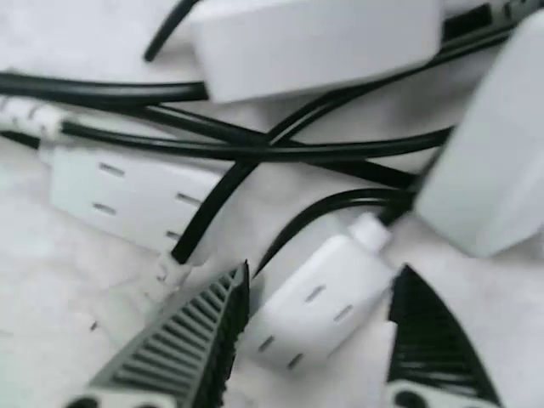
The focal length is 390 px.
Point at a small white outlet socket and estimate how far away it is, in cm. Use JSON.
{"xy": [310, 310], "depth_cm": 12.1}
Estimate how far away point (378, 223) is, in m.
0.114
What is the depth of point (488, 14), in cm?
9.5
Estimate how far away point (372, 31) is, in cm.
7.4
